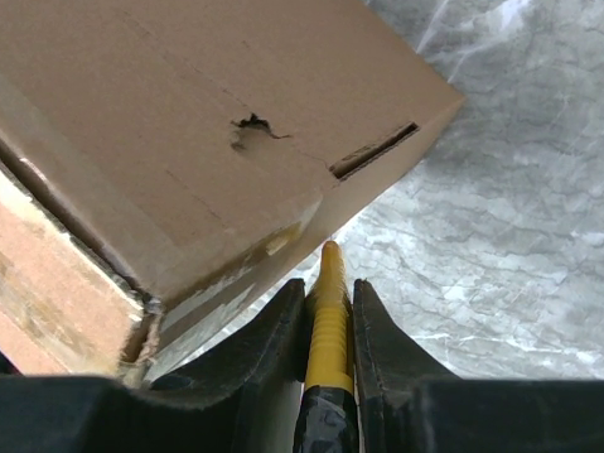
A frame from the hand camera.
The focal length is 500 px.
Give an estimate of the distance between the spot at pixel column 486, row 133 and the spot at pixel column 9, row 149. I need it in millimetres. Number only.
190

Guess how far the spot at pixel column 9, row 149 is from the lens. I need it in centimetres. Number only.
9.0

